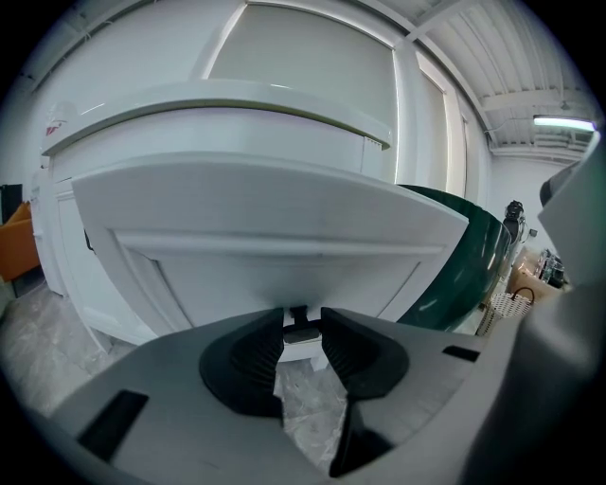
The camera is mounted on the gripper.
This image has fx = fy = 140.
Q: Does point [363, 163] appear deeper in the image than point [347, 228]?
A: Yes.
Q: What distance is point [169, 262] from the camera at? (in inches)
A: Around 2.6 in.
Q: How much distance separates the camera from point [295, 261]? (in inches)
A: Around 3.2 in.
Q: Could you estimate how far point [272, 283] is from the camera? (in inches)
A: Around 3.4 in.
